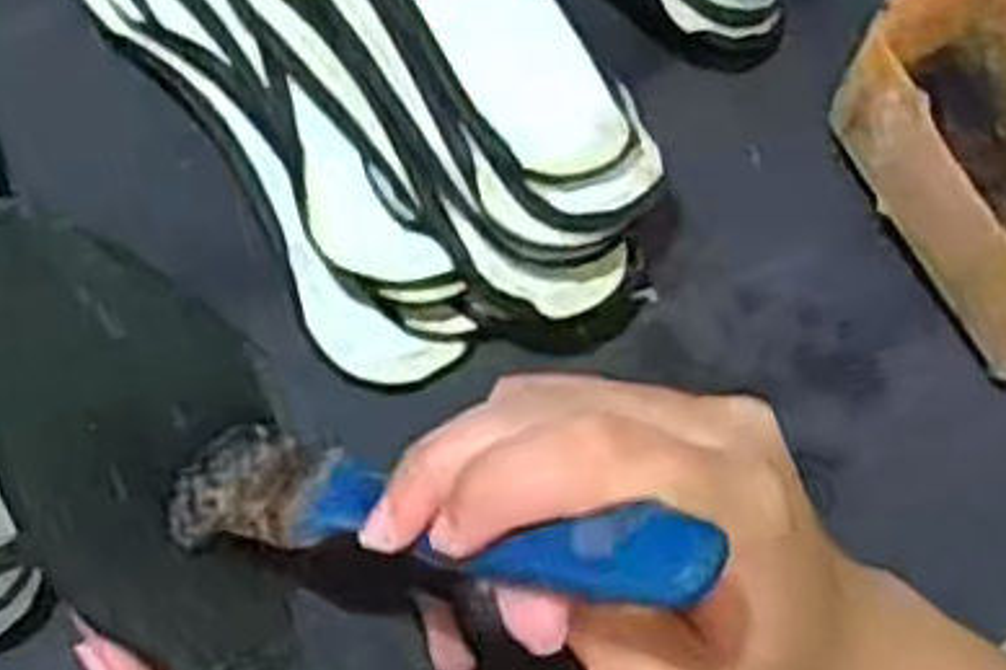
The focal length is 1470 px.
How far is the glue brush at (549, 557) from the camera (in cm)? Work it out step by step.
Edge pixels: (178, 477), (730, 554)
Physical size across the view ~ 11.7 cm
Size in pixels = sqrt((730 - 178)**2 + (554 - 477)**2) = 557 px
Distance = focal length * physical size / size in pixels = 1470 * 11.7 / 557 = 30.9 cm
